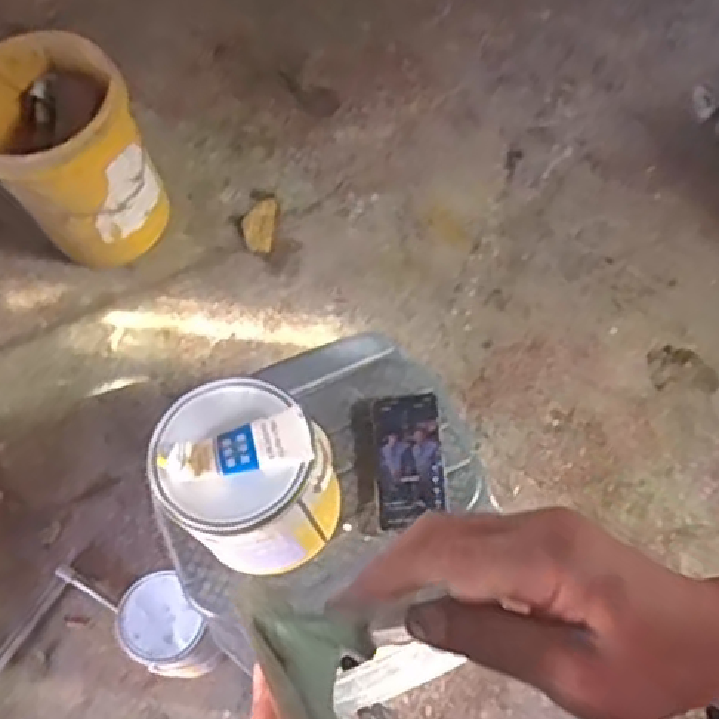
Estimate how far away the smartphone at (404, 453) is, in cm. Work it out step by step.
Opposite edges: (403, 395), (413, 523)
Real span across the view ≈ 14.1 cm
Span in pixels = sqrt((413 - 403)^2 + (523 - 395)^2) = 128 px
Focal length ≈ 860 px
Distance from the camera = focal length * real span / span in pixels = 860 * 14.1 / 128 = 94.7 cm
